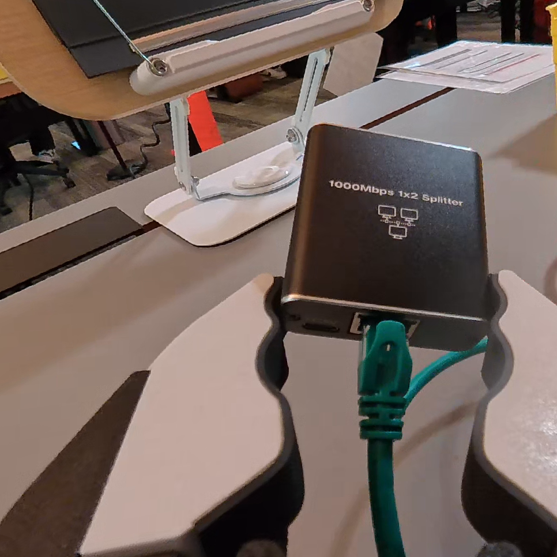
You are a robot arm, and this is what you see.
How far does the white stand @ 217,210 lie from the point of view of this shot?
(a) 0.711 metres
(b) 0.485 metres
Answer:
b
At what distance from the camera does the spot at 289,502 appear?
(a) 0.075 metres
(b) 0.161 metres
(c) 0.035 metres
Answer:
a
farther from camera: the spot at 232,41 or the black switch @ 385,221?
(a) the spot at 232,41
(b) the black switch @ 385,221
Answer:
a
For this image, determine the depth of the spot at 57,441.
(a) 0.498 metres
(b) 0.282 metres
(c) 0.160 metres
(d) 0.090 metres
Answer:
b
is the paper sheet @ 469,66 nearer to camera compared to the spot at 273,357
(a) Yes
(b) No
Answer:
b
Which is farther away in this picture, the spot at 22,18 or the spot at 441,183?
(a) the spot at 441,183
(b) the spot at 22,18
Answer:
b
Work out how far the spot at 400,203 is from the camera's viewpoint.
(a) 0.121 metres
(b) 0.249 metres
Answer:
a
How far off is the white stand @ 217,210 from the black switch @ 385,221?
(a) 0.154 metres
(b) 0.241 metres
(c) 0.379 metres
Answer:
c
